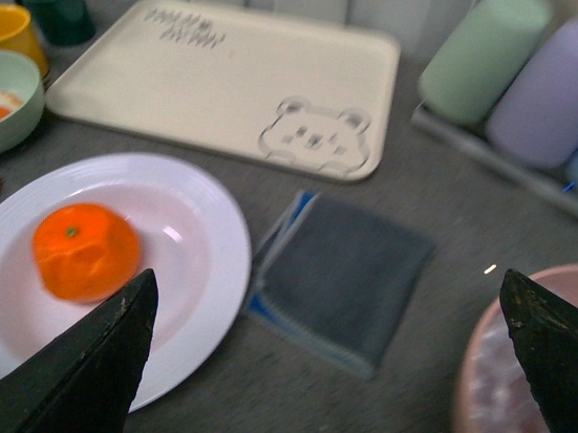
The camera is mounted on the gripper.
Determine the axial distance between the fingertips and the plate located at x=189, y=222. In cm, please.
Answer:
Approximately 22.2cm.
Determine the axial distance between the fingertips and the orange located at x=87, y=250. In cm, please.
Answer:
Approximately 15.4cm.
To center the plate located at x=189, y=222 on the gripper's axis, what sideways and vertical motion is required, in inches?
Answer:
Left by 3.7in, then down by 5.5in.
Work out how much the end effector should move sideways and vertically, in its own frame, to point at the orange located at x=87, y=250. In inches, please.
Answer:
Left by 5.8in, then down by 4.5in.
